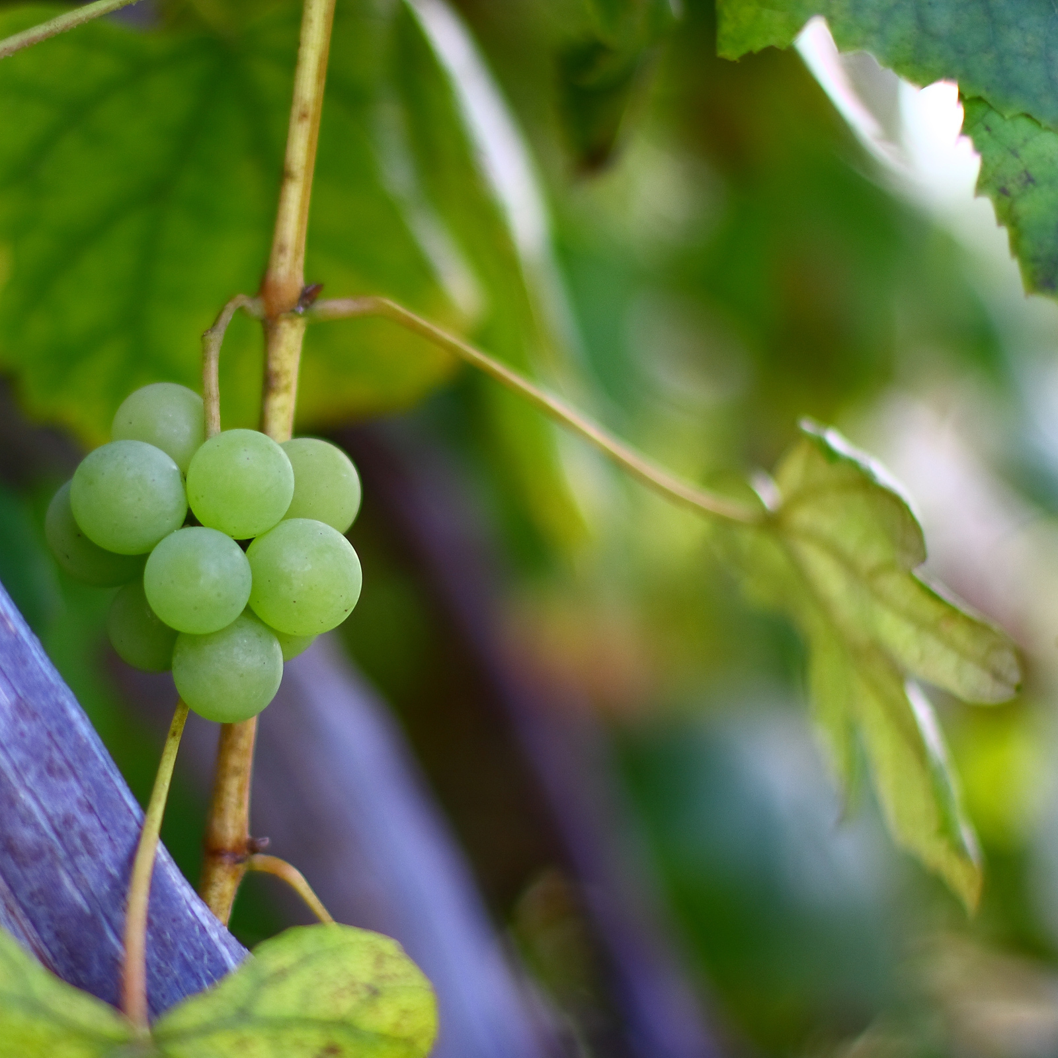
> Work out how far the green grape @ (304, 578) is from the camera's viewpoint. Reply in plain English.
The green grape @ (304, 578) sits 21.5 centimeters from the camera.
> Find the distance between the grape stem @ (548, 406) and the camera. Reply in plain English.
The distance between the lens and the grape stem @ (548, 406) is 25.6 centimeters.
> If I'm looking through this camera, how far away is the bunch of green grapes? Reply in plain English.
The bunch of green grapes has a depth from the camera of 21.0 centimeters.
